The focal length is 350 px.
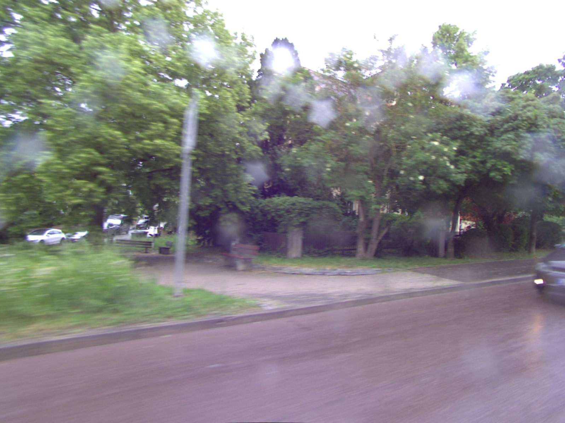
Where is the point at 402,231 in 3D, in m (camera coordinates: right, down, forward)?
(5.05, 0.83, 14.88)

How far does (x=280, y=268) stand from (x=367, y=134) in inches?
169

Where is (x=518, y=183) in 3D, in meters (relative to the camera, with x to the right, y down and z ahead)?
(7.33, -0.83, 11.13)

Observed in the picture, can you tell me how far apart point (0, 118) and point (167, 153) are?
17.3 ft

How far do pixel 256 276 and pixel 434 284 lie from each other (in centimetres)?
416

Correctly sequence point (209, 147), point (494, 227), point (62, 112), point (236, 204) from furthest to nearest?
point (494, 227) > point (236, 204) > point (209, 147) > point (62, 112)

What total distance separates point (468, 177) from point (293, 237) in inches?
232

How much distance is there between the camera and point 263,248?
15.1m

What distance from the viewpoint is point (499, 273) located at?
9200mm

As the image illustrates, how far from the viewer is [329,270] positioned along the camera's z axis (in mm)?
9456

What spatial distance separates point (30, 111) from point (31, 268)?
24.1 ft

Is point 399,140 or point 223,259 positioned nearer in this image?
point 399,140

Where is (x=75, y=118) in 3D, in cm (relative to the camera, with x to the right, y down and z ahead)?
(-512, -219, 839)

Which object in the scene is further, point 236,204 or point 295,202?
point 236,204

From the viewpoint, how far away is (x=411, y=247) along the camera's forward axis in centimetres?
1488

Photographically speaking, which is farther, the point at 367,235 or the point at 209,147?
the point at 367,235

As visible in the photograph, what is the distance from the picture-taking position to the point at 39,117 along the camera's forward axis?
962cm

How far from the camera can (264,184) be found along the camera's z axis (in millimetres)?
19036

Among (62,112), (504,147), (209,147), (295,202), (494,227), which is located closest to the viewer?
(62,112)

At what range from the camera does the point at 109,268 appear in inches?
195

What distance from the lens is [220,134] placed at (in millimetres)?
14880

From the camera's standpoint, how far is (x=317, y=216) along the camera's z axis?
543 inches

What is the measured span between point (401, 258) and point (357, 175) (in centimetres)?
399
